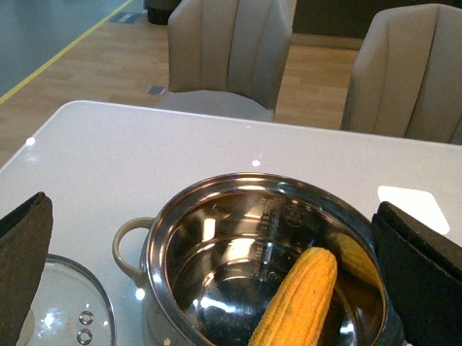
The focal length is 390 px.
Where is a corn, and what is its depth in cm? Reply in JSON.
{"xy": [296, 302], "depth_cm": 33.3}
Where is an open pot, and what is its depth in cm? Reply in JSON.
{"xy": [267, 268], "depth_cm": 45.4}
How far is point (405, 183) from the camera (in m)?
0.675
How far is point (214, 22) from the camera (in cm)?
134.3
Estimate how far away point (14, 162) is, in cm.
71.6
